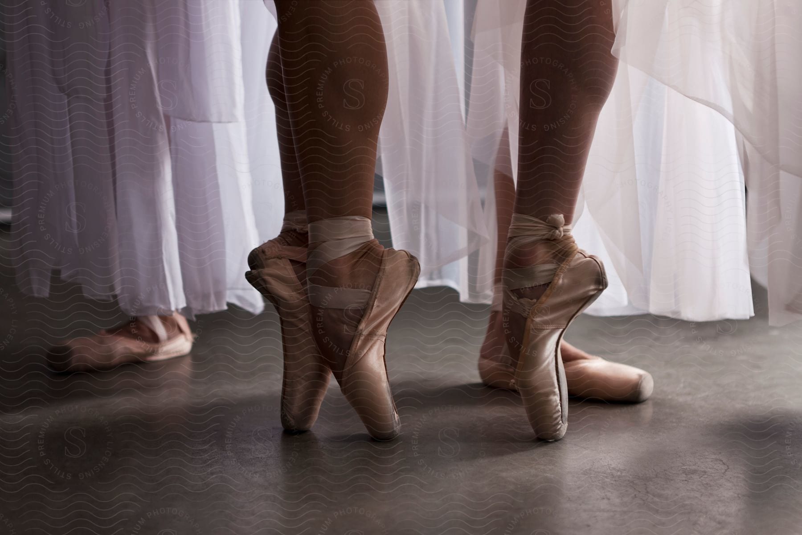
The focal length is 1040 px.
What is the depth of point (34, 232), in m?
1.623
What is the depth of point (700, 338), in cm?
154.9
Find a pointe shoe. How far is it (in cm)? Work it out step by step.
Position in the image: (371, 321)
Edges: (349, 218), (374, 438)
Size in pixels = √((374 − 349)² + (438 − 218)²) = 221 px
True size ≈ 25.8 cm
Depth = focal length × true size / size in pixels = 1040 × 25.8 / 221 = 121.4 cm
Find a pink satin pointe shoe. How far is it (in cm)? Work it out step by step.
Position in the image: (546, 316)
Edges: (540, 438), (553, 215)
Size in pixels = √((553 − 540)² + (438 − 215)²) = 223 px
True size ≈ 26.3 cm
Depth = focal length × true size / size in pixels = 1040 × 26.3 / 223 = 122.7 cm
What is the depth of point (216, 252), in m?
1.693
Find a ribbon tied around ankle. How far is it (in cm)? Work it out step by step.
Position in the image: (539, 227)
Edges: (509, 226), (570, 228)
Size in pixels = √((570 − 509)² + (228 − 226)²) = 61 px
True size ≈ 7.2 cm
Depth = focal length × true size / size in pixels = 1040 × 7.2 / 61 = 122.8 cm
